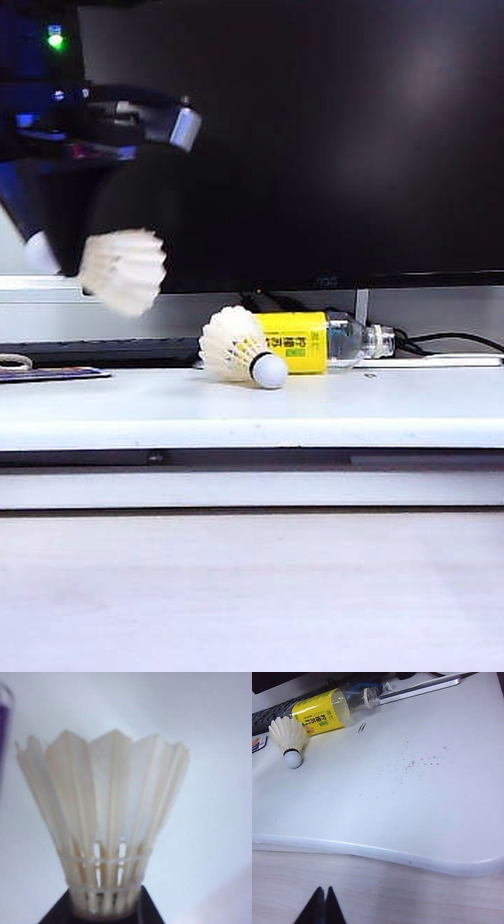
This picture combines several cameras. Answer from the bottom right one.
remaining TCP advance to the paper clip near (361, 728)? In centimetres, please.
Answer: 33.2 centimetres
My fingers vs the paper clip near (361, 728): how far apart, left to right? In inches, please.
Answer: right: 0.9 inches
